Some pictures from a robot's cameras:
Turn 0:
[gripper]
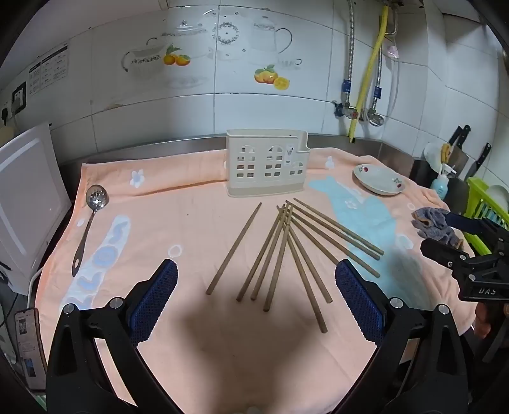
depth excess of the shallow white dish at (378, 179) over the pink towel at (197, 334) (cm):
37.6
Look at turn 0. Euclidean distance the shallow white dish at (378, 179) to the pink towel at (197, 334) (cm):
65.5
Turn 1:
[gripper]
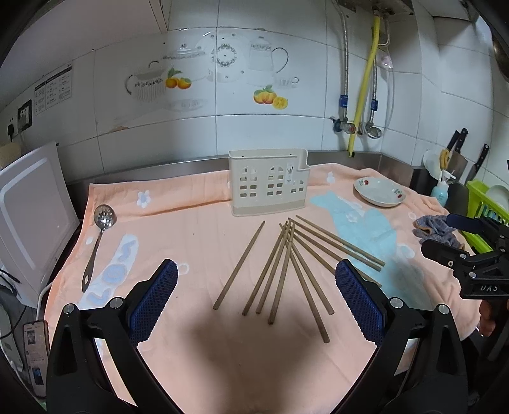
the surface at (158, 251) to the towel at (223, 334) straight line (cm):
21.2
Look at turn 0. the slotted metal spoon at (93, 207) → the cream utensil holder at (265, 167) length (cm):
43.5
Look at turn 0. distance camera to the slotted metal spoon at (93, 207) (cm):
35.7
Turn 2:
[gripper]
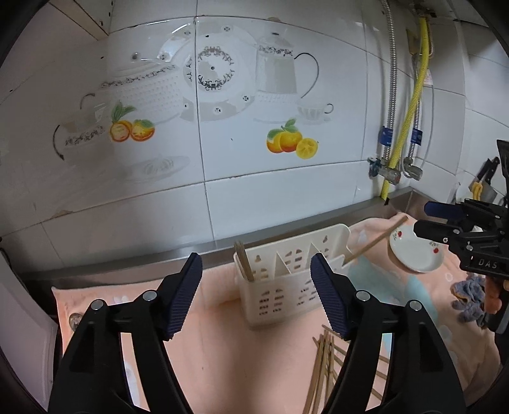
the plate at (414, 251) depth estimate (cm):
40.2
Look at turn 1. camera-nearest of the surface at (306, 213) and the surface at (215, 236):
surface at (215, 236)
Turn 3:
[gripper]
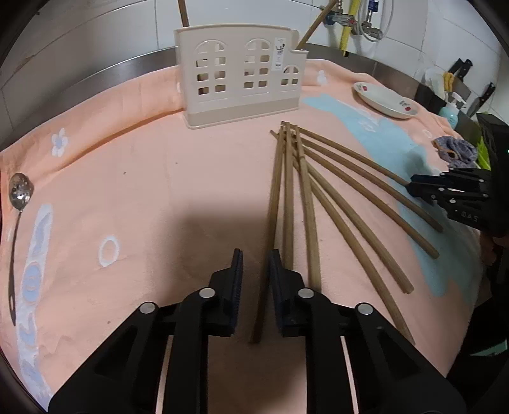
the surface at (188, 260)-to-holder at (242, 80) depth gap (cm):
8.9
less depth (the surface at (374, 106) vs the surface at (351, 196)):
surface at (351, 196)
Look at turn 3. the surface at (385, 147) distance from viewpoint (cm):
25.2
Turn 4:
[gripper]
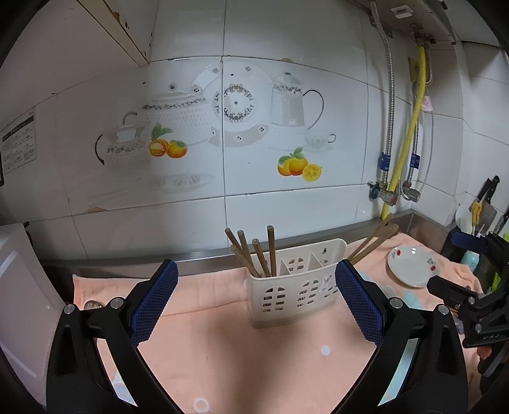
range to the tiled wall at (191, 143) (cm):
29.6
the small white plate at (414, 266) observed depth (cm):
42.2
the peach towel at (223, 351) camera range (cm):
27.3
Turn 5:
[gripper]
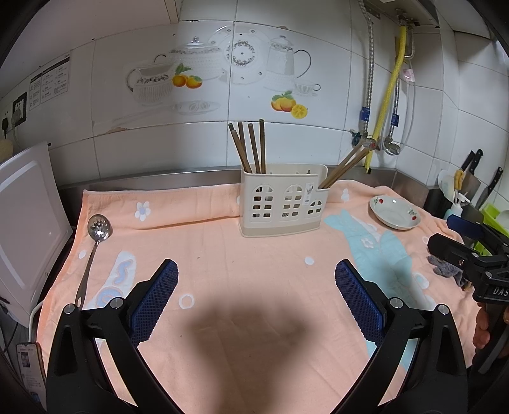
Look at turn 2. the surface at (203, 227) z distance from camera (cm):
31.4
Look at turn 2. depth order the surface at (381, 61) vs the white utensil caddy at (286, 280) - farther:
surface at (381, 61)
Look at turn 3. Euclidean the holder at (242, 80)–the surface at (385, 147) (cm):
23.7
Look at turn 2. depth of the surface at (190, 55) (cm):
18.8
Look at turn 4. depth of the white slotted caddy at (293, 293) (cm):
29.8
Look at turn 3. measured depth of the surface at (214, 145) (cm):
22.1
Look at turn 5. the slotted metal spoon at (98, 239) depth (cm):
33.6
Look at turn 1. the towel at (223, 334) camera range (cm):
21.0
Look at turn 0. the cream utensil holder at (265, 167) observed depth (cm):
41.8
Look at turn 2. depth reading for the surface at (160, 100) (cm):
20.3
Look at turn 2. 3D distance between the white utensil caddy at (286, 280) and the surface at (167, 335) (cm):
19.1
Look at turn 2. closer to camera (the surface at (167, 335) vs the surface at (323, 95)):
surface at (167, 335)
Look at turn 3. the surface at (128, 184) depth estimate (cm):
17.5
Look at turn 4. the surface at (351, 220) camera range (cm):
47.0
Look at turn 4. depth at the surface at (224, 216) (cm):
36.2
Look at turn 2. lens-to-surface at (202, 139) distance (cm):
25.1
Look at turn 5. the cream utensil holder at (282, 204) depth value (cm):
38.7
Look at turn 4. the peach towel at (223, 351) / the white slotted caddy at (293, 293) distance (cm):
16.5
